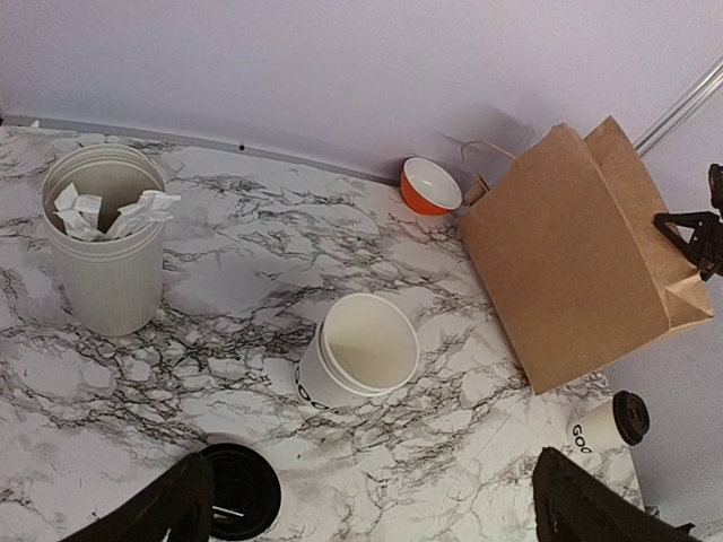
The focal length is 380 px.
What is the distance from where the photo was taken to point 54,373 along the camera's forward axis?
10.66 inches

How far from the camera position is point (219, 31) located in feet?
1.305

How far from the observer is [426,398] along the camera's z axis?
45.6 cm

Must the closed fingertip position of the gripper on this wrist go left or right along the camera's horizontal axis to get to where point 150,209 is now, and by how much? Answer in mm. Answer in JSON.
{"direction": "left", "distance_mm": 127}

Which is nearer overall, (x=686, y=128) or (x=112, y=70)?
(x=112, y=70)

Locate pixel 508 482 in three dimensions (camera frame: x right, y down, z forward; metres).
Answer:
(0.188, 0.273, 0.437)

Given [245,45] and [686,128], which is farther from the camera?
[686,128]

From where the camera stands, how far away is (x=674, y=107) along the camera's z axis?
590 millimetres

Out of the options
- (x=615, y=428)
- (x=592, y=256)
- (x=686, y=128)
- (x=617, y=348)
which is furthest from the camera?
(x=686, y=128)

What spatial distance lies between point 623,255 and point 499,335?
257mm

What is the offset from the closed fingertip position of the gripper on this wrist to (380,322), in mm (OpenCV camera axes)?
(10, -12, 258)

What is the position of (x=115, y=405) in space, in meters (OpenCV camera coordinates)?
(-0.236, 0.119, 0.289)

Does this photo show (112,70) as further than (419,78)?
No

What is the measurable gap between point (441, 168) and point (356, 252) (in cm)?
25.7

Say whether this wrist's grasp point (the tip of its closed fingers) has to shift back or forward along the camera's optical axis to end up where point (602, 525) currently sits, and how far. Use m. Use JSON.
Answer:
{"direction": "back", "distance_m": 0.037}

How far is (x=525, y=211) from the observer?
1.617 feet

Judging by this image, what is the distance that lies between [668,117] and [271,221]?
33.20 inches

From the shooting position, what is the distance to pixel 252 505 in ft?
0.963

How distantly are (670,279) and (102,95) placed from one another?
2.632ft

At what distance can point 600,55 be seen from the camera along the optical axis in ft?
1.632

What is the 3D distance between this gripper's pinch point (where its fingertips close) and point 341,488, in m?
0.302

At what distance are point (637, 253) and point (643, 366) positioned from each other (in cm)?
46.5

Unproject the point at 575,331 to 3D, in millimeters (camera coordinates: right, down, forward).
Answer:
(267, 68, 441)

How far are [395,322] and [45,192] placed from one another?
31.7 centimetres

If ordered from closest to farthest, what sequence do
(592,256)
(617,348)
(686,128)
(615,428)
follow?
1. (617,348)
2. (592,256)
3. (615,428)
4. (686,128)

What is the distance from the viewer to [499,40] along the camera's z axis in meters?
0.473

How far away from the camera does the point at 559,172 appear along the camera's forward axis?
1.450ft
